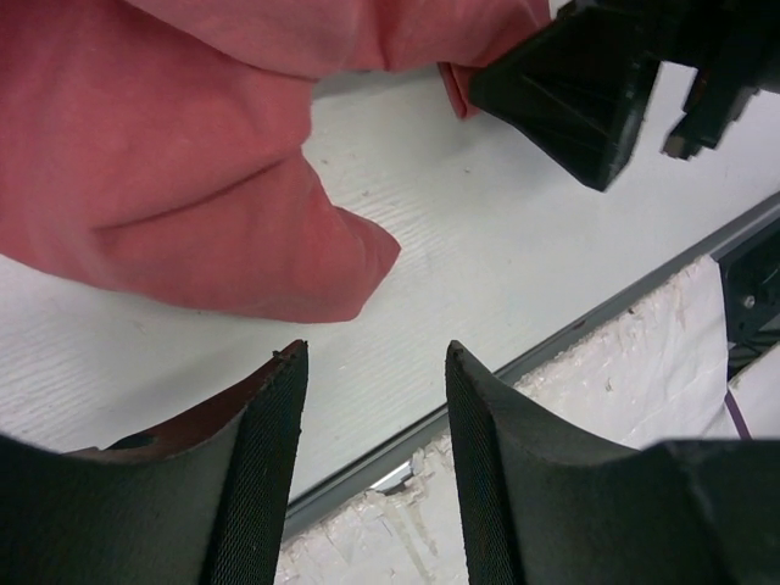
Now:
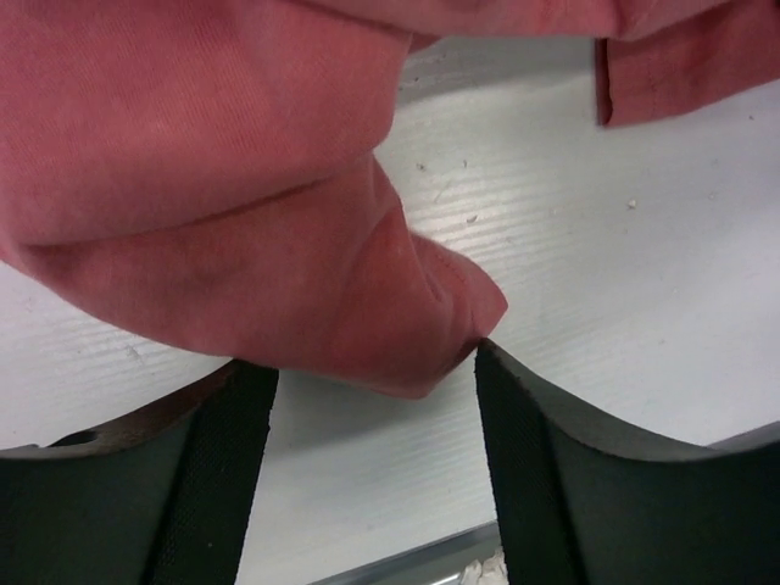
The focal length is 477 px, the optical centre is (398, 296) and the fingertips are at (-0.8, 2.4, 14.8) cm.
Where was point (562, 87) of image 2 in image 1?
[405, 96]
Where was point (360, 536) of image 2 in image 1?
[331, 446]
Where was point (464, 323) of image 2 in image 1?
[375, 259]
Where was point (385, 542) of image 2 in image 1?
[350, 447]
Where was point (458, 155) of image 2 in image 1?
[348, 151]
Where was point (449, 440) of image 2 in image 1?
[380, 356]
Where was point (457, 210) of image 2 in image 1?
[354, 188]
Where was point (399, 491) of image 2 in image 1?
[352, 404]
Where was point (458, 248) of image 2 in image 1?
[361, 213]
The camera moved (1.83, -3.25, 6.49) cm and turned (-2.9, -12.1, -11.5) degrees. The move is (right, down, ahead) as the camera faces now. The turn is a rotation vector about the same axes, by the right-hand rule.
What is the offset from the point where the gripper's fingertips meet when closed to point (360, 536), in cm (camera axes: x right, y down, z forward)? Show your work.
Same point in image 1: (331, 446)
Lens distortion: small
Without the rotation = (331, 446) rotated by (2.9, 12.1, 11.5) degrees = (406, 412)
Disparity in y = 412 − 536 = -124 px
Pixels from centre = 412 − 296 = 116 px
Depth = (focal length × move down − pixels from centre × move ahead) ÷ disparity = (477 × (-3.25) − 116 × 6.49) ÷ (-124) = (-1550.25 − 752.84) ÷ (-124) = -2303.09 ÷ (-124) = 18.6 cm
Right of the camera = (x − centre x) × depth ÷ focal length = (360 − 398) × 18.6 ÷ 477 = -1.5 cm
Down from the camera = (y − centre y) × depth ÷ focal length = (536 − 296) × 18.6 ÷ 477 = 9.4 cm
From the fingertips = (right, down, depth) − fingertips = (-1.5, 9.4, 18.6) − (-0.8, 2.4, 14.8) = (-0.7, 7.0, 3.8) cm
Would the fingertips close on that exact spot? no
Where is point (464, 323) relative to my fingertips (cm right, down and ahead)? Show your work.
Same point in image 1: (375, 259)
Lens distortion: small
Without the rotation = (375, 259) rotated by (2.9, 12.1, 11.5) degrees = (486, 240)
Disparity in y = 240 − 323 = -83 px
Pixels from centre = 240 − 296 = -56 px
Depth = (focal length × move down − pixels from centre × move ahead) ÷ disparity = (477 × (-3.25) − (-56) × 6.49) ÷ (-83) = (-1550.25 − (-363.44)) ÷ (-83) = -1186.81 ÷ (-83) = 14.3 cm
Right of the camera = (x − centre x) × depth ÷ focal length = (464 − 398) × 14.3 ÷ 477 = 2.0 cm
Down from the camera = (y − centre y) × depth ÷ focal length = (323 − 296) × 14.3 ÷ 477 = 0.8 cm
From the fingertips = (right, down, depth) − fingertips = (2.0, 0.8, 14.3) − (-0.8, 2.4, 14.8) = (2.8, -1.6, -0.5) cm
Would the fingertips close on that exact spot? maybe
